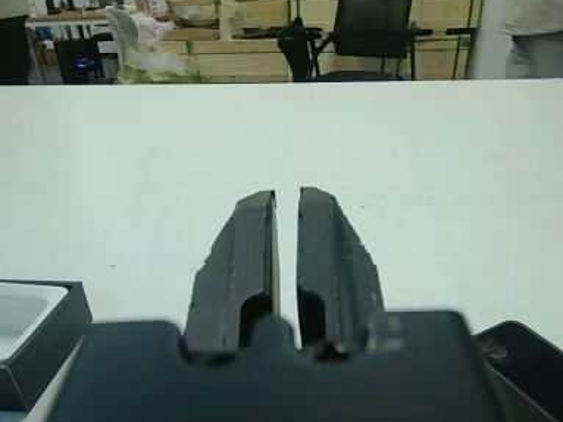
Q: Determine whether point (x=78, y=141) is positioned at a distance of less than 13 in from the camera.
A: no
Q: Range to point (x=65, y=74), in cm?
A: 360.9 cm
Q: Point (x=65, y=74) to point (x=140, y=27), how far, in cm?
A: 119.8 cm
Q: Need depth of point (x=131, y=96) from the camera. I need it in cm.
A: 62.7 cm
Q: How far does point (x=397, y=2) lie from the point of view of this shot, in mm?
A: 2327 mm
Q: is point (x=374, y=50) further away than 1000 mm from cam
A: yes
